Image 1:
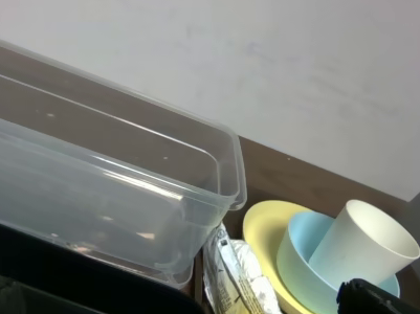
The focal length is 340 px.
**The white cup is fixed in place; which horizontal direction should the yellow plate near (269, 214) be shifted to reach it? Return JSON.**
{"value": "right"}

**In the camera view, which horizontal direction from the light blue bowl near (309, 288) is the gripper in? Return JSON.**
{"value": "left"}

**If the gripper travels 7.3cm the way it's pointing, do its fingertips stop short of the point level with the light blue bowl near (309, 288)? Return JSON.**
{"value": true}

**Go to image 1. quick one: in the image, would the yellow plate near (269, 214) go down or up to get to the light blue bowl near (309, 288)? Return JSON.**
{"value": "down"}

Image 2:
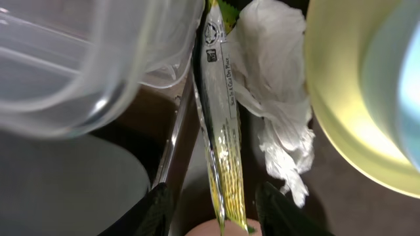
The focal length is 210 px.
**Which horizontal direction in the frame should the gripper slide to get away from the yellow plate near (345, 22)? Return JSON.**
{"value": "left"}

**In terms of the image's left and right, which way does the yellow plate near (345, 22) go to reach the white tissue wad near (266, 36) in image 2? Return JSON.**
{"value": "left"}

